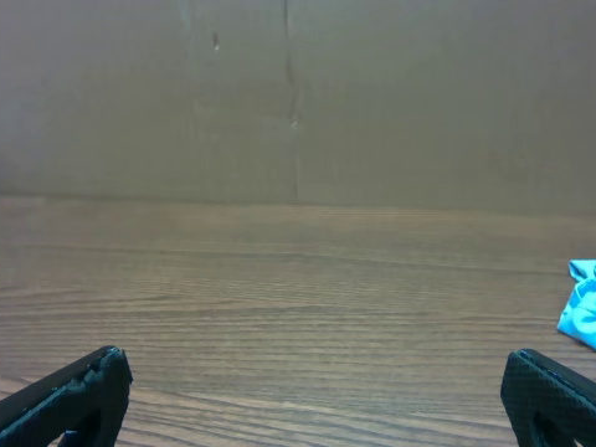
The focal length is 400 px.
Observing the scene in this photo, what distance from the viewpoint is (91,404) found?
0.267 feet

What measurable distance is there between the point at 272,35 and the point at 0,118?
18.89 inches

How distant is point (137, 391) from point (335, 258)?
26.0cm

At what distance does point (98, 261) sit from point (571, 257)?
1.923 ft

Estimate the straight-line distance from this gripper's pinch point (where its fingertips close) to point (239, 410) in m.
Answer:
0.240

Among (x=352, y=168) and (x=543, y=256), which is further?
(x=352, y=168)

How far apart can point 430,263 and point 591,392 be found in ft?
1.383

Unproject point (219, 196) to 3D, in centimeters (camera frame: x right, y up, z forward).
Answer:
(-12.8, 4.4, 66.7)

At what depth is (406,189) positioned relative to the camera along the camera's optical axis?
605 mm

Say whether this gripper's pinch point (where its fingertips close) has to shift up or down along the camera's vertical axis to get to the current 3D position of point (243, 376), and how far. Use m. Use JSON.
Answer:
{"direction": "down", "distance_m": 0.092}

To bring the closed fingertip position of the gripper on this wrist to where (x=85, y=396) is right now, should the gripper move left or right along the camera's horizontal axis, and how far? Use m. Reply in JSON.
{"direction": "left", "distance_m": 0.045}

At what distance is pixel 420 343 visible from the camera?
0.357 meters

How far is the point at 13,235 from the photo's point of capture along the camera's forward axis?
23.43 inches

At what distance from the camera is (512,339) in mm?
354

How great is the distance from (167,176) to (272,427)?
0.481m

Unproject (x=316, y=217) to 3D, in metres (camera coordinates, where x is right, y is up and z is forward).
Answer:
(0.028, 0.009, 0.601)

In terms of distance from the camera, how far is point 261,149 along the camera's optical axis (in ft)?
2.029

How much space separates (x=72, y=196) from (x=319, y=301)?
1.735ft

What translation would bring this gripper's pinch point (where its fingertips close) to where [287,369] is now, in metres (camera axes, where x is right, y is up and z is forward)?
(-0.012, -0.088, 0.244)

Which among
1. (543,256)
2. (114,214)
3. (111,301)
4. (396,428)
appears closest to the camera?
(396,428)

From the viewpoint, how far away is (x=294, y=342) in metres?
0.368

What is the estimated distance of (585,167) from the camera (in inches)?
21.33

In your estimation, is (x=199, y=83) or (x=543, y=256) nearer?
(x=543, y=256)

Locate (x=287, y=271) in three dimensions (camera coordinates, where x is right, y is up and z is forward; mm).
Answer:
(-12, -56, 475)

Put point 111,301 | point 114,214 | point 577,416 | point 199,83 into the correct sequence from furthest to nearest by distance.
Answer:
point 114,214 > point 199,83 > point 111,301 > point 577,416

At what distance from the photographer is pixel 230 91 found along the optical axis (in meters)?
0.588

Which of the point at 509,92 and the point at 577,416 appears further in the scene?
the point at 509,92
